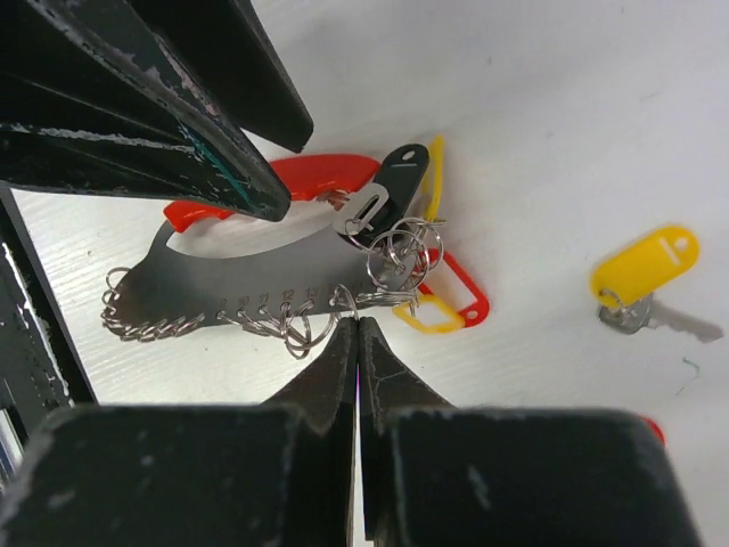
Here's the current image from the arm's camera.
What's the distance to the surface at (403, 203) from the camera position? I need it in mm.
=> 167 millimetres
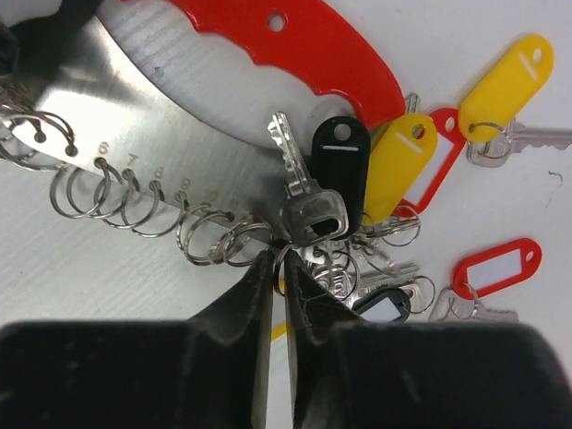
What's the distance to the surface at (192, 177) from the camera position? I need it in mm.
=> 137 millimetres
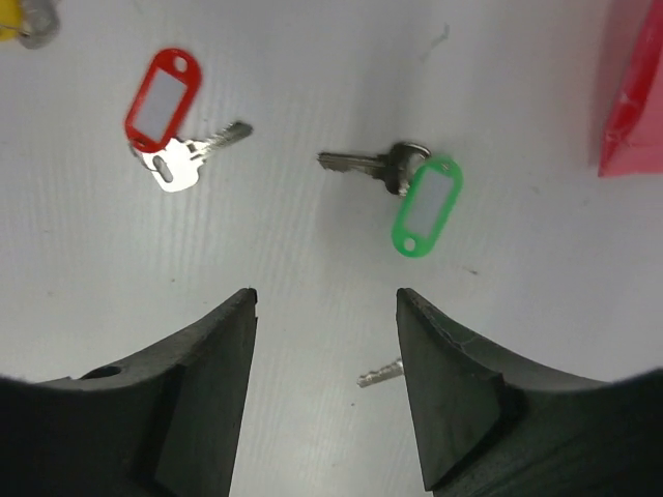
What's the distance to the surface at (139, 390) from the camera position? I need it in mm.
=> 59 millimetres
